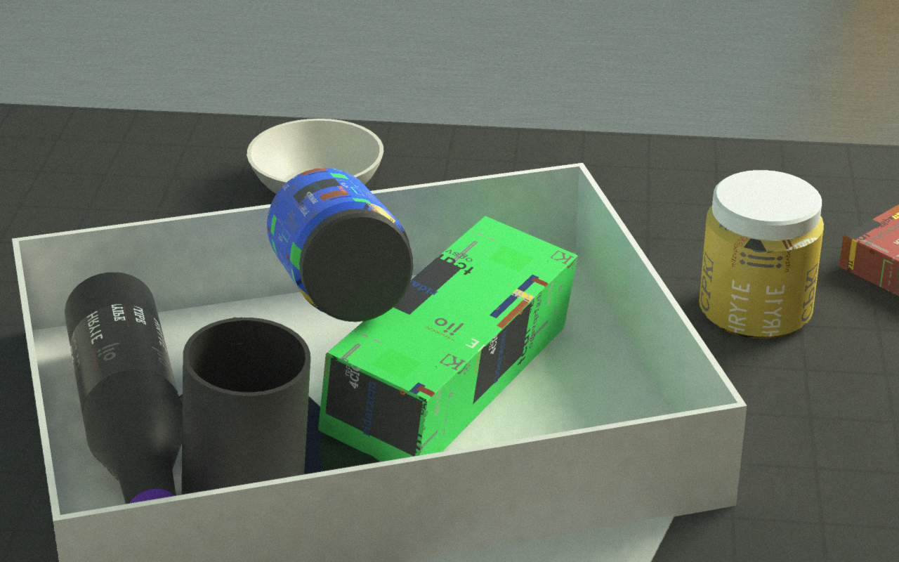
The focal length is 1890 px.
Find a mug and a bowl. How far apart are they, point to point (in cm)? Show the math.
Mug: at (244, 421), depth: about 104.6 cm
Bowl: at (314, 150), depth: about 148.7 cm
Offset across the image: about 18.0 cm
Depth offset = 148.7 - 104.6 = 44.1 cm
Straight-line distance = sqrt(offset across the image^2 + depth offset^2) = sqrt(18.0^2 + 44.1^2) = 47.6 cm
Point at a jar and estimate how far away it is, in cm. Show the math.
Location: (340, 244)
Edge pixels: (291, 277), (389, 211)
Size in pixels = sqrt((389 - 291)^2 + (277 - 211)^2) = 118 px
Physical size: about 7.3 cm
Depth = focal length * physical size / size in pixels = 1890 * 7.3 / 118 = 116.9 cm
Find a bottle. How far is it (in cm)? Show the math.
Location: (125, 383)
Edge pixels: (78, 395), (174, 378)
Size in pixels = sqrt((174 - 78)^2 + (395 - 378)^2) = 97 px
Physical size: about 5.9 cm
Depth = focal length * physical size / size in pixels = 1890 * 5.9 / 97 = 115.0 cm
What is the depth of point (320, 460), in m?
1.161
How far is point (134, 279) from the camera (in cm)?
124.8
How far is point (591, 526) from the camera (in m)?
1.120
